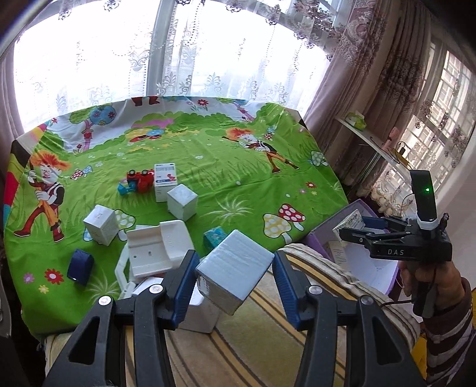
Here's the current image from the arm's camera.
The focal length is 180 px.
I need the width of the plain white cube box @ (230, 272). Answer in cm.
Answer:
Close to 3.3 cm.
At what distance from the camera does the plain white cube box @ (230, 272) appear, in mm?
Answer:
102 mm or so.
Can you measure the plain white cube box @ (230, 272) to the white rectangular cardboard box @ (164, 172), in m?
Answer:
About 0.271 m, straight-line.
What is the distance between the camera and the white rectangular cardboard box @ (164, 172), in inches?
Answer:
I'd estimate 12.5 in.
